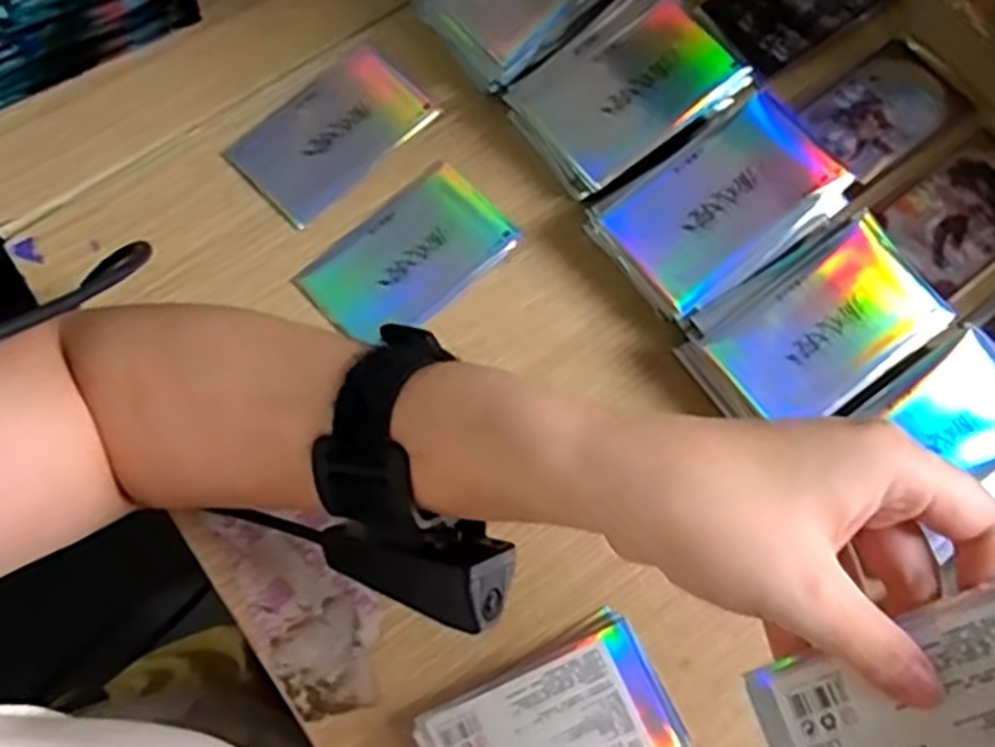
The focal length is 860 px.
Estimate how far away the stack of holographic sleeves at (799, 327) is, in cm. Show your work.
Edges: (720, 410), (911, 269)
Real span ≈ 10.5 cm
Span in pixels = √((911 - 720)² + (410 - 269)²) = 237 px
Depth = focal length × real span / span in pixels = 860 × 10.5 / 237 = 38.1 cm
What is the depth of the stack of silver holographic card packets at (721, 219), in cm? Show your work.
Edges: (626, 272), (816, 140)
Real span ≈ 10.7 cm
Span in pixels = √((816 - 626)² + (272 - 140)²) = 231 px
Depth = focal length × real span / span in pixels = 860 × 10.7 / 231 = 39.8 cm
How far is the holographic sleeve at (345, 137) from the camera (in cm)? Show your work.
Edges: (260, 193), (403, 74)
Real span ≈ 9.3 cm
Span in pixels = √((403 - 260)² + (193 - 74)²) = 186 px
Depth = focal length × real span / span in pixels = 860 × 9.3 / 186 = 43.0 cm
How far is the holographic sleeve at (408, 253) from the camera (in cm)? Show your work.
Edges: (333, 326), (488, 198)
Real span ≈ 9.6 cm
Span in pixels = √((488 - 333)² + (326 - 198)²) = 201 px
Depth = focal length × real span / span in pixels = 860 × 9.6 / 201 = 41.1 cm
